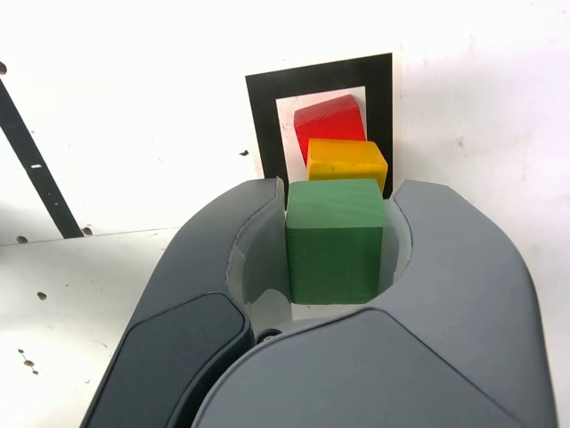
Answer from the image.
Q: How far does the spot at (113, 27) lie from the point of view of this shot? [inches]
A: About 8.8in.
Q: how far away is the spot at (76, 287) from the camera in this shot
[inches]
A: About 13.3in.
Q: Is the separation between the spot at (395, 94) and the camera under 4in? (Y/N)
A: N.
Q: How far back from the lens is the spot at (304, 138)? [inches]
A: About 8.4in.
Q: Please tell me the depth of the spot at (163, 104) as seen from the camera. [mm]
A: About 246mm.
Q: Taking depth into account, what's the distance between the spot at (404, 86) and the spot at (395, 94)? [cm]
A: About 0.7cm.
